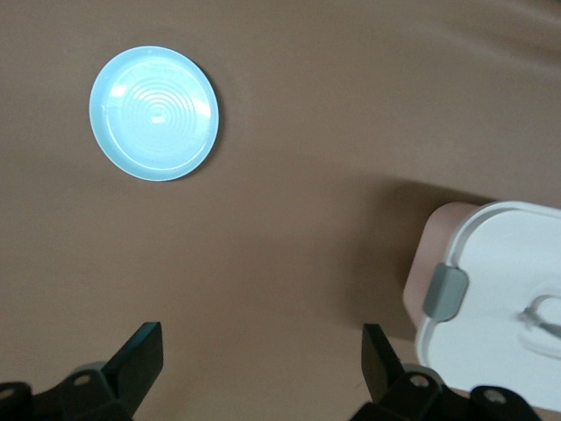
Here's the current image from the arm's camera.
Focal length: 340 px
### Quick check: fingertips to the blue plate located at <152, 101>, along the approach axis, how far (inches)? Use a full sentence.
Depth-wise, along the approach, the blue plate located at <152, 101> lies in front of the fingers by 13.5 inches.

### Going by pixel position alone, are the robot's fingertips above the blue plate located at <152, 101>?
No.

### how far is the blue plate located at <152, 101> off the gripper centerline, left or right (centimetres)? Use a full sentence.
The off-center distance of the blue plate located at <152, 101> from the gripper centerline is 17.9 centimetres left.

